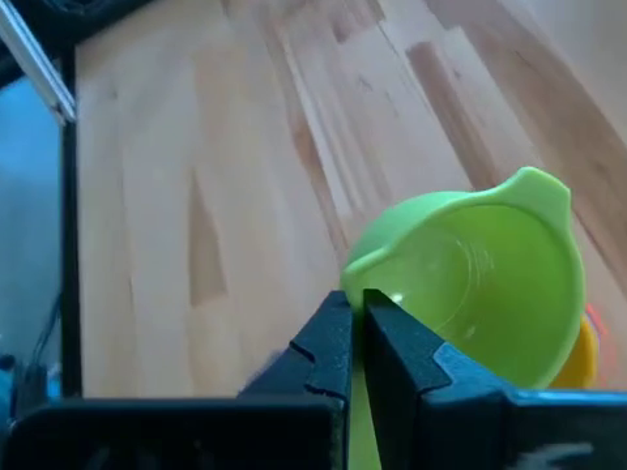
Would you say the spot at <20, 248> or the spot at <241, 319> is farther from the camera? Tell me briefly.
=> Probably the spot at <20, 248>.
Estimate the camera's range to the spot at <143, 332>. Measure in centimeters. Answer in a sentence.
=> Its depth is about 31.9 cm.
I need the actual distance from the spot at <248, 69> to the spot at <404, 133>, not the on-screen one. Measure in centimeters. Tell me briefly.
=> Roughly 16.2 cm.
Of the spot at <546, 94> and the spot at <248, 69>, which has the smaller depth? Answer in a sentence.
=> The spot at <546, 94> is the nearer one.
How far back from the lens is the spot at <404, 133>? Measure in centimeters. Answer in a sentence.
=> Its depth is about 30.1 cm.
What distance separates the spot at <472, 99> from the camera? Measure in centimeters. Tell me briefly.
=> 29.2 cm, roughly.
